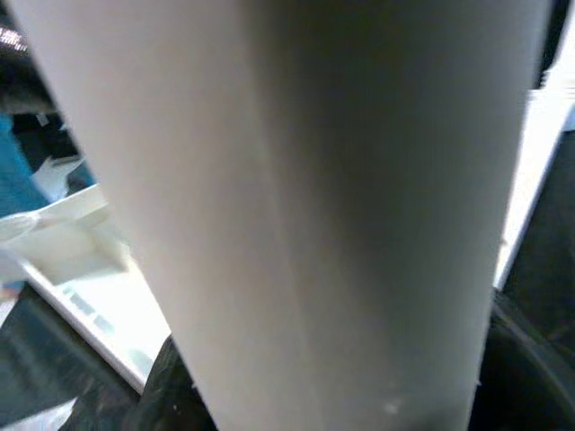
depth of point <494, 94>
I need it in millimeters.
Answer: That's 40 millimeters.
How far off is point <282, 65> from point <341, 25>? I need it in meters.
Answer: Estimated: 0.007 meters.
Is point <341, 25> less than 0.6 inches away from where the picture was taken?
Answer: No
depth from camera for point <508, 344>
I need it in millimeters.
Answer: The depth is 61 millimeters.
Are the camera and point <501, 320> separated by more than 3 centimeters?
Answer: Yes
